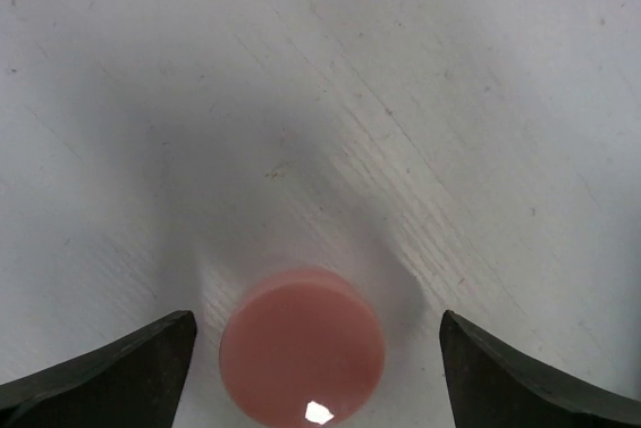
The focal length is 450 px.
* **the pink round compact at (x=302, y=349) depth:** 146 mm
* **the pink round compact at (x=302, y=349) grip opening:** 55 mm
